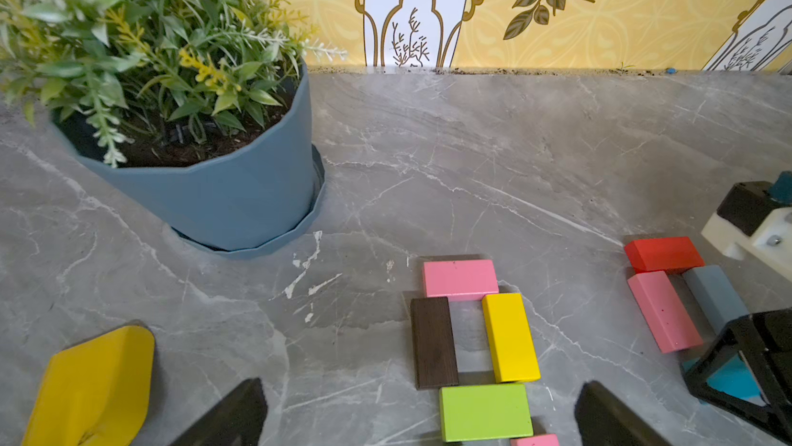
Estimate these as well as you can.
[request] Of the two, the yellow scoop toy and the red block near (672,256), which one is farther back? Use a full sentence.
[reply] In terms of distance to the camera, between the yellow scoop toy and the red block near (672,256) the larger belongs to the red block.
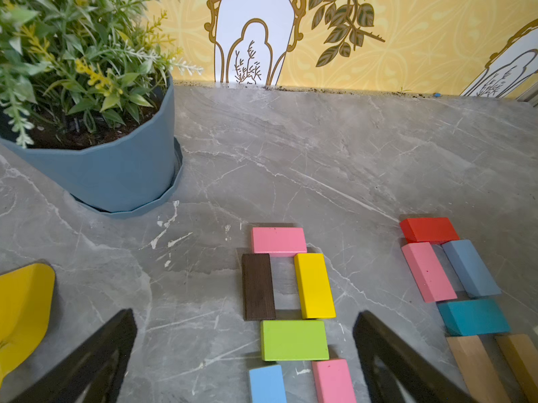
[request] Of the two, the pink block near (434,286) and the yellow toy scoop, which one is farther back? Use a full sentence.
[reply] In terms of distance to the camera, between the pink block near (434,286) and the yellow toy scoop the larger belongs to the pink block.
